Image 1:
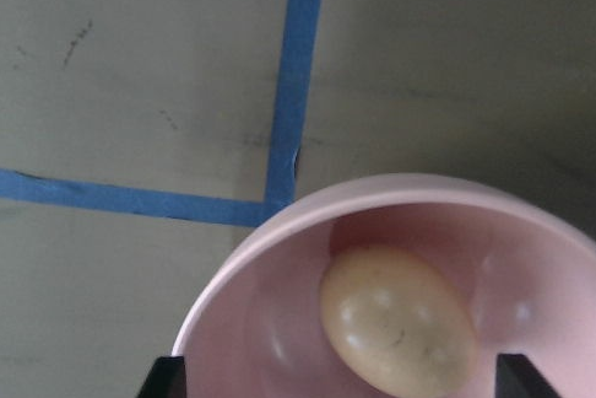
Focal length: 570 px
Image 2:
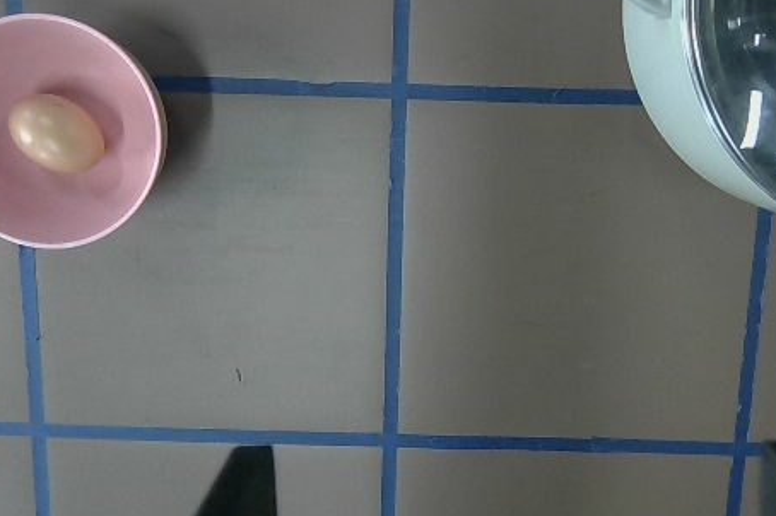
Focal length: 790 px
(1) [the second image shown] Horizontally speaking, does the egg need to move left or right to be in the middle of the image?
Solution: Right.
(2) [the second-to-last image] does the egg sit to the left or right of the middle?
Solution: Right.
